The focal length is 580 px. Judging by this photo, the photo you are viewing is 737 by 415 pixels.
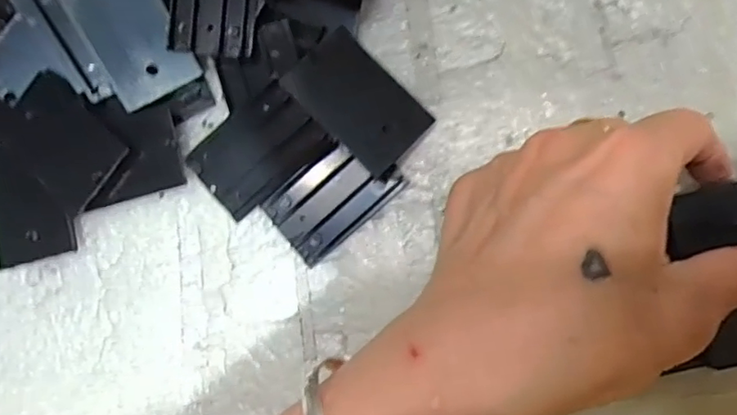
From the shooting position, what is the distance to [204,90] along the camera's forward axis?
0.838 ft

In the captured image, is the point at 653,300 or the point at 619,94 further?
the point at 619,94

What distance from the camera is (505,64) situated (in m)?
0.239

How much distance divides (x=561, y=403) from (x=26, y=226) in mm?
230

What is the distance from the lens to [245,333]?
246mm

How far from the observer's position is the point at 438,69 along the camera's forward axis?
0.796 ft

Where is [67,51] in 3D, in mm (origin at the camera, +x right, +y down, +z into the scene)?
(-127, -66, 246)

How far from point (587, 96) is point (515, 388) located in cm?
13.5

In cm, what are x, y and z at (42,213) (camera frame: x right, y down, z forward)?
(-14.2, 0.2, 25.6)

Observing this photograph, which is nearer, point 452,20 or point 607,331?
point 607,331

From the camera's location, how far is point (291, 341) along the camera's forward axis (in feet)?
0.793

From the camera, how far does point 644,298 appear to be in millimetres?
153

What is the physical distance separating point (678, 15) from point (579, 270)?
14.2 cm

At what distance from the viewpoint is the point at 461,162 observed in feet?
0.785

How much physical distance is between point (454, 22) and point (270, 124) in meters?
0.089

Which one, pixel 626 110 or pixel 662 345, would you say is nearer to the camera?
pixel 662 345

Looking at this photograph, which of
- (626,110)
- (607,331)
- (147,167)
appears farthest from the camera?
(147,167)

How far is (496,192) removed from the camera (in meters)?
0.182

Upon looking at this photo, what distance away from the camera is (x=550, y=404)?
14.8 cm

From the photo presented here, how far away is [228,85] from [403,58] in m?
0.075

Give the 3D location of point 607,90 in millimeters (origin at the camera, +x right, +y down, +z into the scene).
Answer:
(97, -48, 231)

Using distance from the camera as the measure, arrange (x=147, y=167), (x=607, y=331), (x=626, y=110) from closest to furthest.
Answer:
1. (x=607, y=331)
2. (x=626, y=110)
3. (x=147, y=167)

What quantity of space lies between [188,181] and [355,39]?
9.3 centimetres
